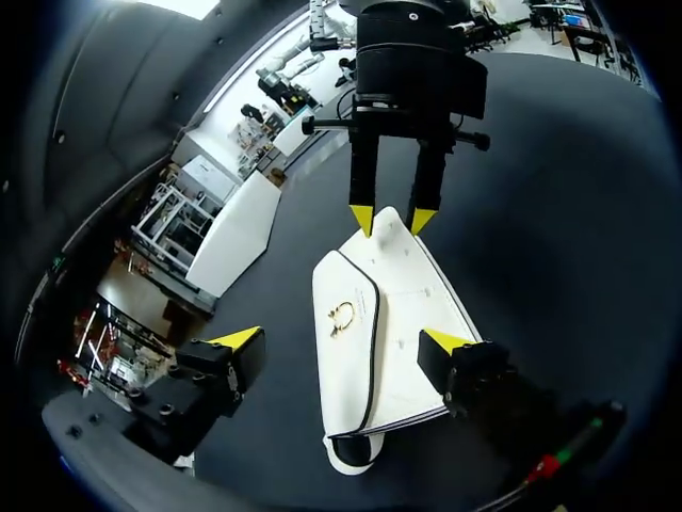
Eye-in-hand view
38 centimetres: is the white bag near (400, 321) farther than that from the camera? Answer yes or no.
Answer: No.
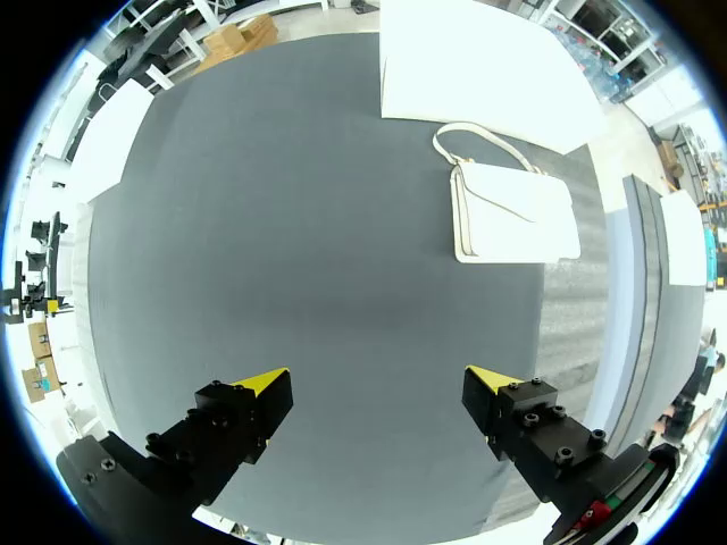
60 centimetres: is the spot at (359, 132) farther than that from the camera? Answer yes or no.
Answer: No.
